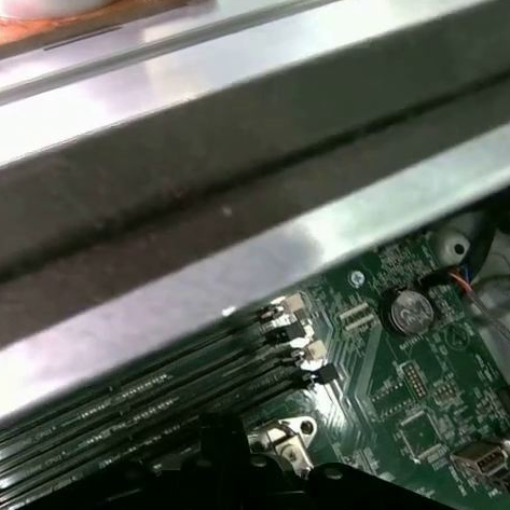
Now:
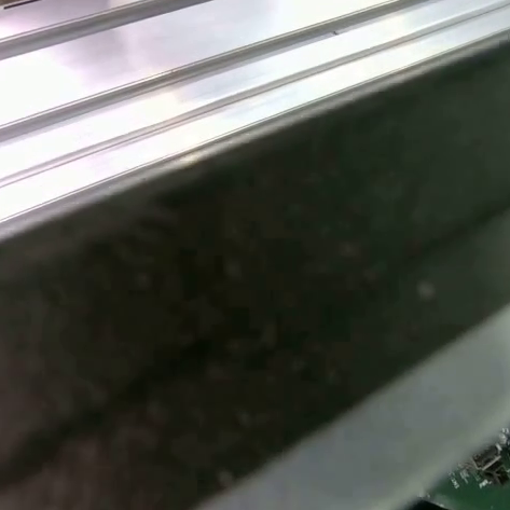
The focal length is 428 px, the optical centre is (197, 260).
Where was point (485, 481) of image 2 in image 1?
[496, 490]
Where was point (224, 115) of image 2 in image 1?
hidden
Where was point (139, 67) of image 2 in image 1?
[160, 96]
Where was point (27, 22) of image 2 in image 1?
[64, 61]
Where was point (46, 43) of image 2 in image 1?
[79, 78]
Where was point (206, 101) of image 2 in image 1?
hidden
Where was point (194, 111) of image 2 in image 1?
hidden
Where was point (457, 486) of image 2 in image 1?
[466, 493]
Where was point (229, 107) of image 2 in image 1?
hidden
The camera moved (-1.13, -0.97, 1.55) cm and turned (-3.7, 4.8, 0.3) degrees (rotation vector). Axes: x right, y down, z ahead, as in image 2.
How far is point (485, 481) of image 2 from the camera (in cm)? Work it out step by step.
Match in image 1: (496, 490)
Lens distortion: small
With the camera's turn undone = (496, 490) rotated by (3.7, -4.8, -0.3) degrees = (439, 444)
Disparity in x = 439 − 485 = -46 px
Pixels from centre = 439 − 197 = 242 px
Depth = (focal length × move right − pixels from centre × move ahead) / disparity = (428 × (-1.13) − 242 × 1.55) / (-46) = (-483.64 − 375.1) / (-46) = -858.74 / (-46) = 18.7 cm
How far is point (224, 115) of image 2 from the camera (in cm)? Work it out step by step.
Match in image 1: hidden, so can't triangulate
Estimated depth ≈ 21.0 cm
